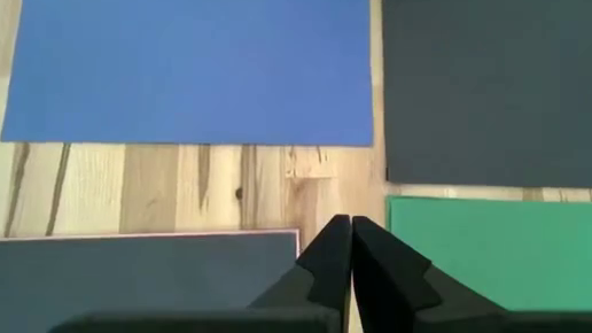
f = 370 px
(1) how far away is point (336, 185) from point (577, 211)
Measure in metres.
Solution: 0.206
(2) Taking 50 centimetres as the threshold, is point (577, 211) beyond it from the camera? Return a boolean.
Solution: False
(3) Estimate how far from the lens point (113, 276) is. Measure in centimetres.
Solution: 28.9
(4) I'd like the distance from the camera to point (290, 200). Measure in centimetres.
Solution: 30.1
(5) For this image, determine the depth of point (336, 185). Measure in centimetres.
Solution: 30.3
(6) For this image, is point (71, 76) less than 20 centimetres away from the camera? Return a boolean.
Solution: False
